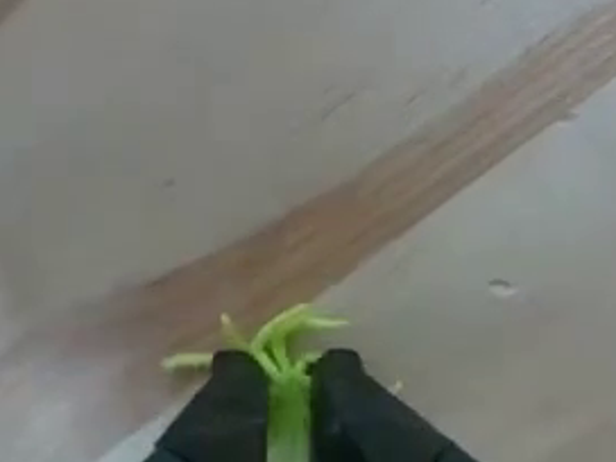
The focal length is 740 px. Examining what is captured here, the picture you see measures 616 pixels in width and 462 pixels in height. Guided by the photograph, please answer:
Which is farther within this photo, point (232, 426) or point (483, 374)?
point (483, 374)

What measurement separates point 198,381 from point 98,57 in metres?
0.04

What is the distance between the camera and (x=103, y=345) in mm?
92

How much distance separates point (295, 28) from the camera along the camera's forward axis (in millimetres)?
84

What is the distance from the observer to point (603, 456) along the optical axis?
0.10 metres

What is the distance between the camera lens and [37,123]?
0.08m

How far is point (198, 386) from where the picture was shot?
0.10 meters

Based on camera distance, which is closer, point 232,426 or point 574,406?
point 232,426

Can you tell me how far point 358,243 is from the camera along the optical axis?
9.2 centimetres

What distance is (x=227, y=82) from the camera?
85mm

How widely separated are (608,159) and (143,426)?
67 millimetres

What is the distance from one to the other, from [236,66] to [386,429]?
44mm

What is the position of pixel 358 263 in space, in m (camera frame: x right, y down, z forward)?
(0.006, 0.004, 0.092)

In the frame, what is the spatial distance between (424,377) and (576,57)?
0.04 metres

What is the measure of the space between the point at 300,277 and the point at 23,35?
0.142 ft

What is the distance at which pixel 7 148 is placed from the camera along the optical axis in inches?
3.30

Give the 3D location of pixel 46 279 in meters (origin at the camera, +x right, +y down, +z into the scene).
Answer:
(-0.033, 0.006, 0.089)

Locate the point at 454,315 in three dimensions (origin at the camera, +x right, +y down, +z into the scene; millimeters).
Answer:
(18, 11, 96)

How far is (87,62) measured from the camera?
0.08m

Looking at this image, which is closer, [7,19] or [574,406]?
[7,19]

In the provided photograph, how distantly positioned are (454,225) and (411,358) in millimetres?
18
